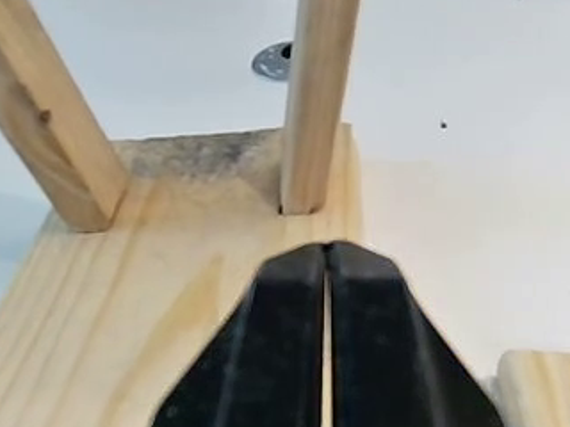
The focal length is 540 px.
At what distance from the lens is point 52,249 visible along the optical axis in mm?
227

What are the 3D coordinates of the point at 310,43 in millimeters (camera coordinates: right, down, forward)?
(9, -57, 185)

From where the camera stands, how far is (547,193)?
0.25 m

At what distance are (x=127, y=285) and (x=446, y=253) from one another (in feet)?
0.43

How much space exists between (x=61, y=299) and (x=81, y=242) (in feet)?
0.10

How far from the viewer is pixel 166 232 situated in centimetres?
22.5

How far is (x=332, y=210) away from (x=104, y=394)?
11.0 cm

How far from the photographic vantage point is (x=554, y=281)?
8.17 inches

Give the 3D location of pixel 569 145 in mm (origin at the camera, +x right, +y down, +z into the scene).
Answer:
(145, -35, 271)

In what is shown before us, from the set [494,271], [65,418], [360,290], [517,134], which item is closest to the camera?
[360,290]

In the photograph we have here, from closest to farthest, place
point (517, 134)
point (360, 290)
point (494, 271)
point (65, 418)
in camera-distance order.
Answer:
1. point (360, 290)
2. point (65, 418)
3. point (494, 271)
4. point (517, 134)

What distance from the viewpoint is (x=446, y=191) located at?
25.7 centimetres

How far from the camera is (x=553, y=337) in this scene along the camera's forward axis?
19.0 centimetres

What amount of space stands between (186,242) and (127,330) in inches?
1.77

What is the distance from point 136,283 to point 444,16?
0.32m

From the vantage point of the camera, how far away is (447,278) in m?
0.22

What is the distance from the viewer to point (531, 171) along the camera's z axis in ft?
0.85

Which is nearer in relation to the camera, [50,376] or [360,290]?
[360,290]

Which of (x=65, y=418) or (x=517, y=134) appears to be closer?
(x=65, y=418)

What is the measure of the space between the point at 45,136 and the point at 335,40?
0.11 meters

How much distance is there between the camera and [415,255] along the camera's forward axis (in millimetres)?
228

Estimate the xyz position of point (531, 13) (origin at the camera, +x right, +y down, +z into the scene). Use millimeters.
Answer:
(180, -146, 393)

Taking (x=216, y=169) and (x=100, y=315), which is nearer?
(x=100, y=315)
